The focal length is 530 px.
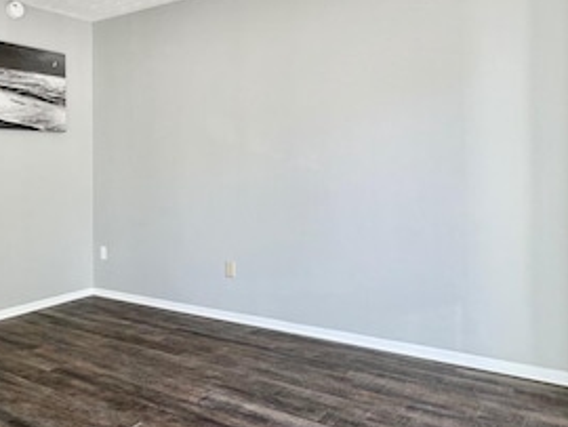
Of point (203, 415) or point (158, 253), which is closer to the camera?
point (203, 415)

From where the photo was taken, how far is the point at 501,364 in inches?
135

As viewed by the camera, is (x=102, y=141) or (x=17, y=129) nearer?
(x=17, y=129)

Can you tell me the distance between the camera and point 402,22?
3.45 m

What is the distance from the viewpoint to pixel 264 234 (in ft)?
13.2

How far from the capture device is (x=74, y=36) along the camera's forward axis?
441cm

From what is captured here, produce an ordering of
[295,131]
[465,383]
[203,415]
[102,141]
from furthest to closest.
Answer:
[102,141] → [295,131] → [465,383] → [203,415]

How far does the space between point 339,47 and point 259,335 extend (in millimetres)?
2063

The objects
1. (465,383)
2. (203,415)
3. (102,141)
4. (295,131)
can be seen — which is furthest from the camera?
(102,141)

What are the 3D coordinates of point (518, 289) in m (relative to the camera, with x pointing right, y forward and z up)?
(1.22, 3.34, -0.38)

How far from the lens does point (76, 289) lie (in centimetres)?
467

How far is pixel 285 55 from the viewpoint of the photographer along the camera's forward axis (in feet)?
12.5

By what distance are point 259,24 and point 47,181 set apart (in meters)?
2.19

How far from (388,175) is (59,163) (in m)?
2.70

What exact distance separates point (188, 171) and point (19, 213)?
4.63 ft

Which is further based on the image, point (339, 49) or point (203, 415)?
point (339, 49)

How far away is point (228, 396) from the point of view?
2.89 meters

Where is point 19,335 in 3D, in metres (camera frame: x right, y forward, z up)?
(-1.87, 3.57, -0.86)

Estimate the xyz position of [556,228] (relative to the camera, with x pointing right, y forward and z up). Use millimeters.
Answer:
(1374, 3224, -43)

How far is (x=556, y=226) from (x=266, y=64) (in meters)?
2.03

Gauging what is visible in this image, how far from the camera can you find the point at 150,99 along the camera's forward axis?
14.4 feet

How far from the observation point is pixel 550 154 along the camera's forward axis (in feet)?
10.5

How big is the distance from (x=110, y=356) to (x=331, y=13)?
8.79 feet
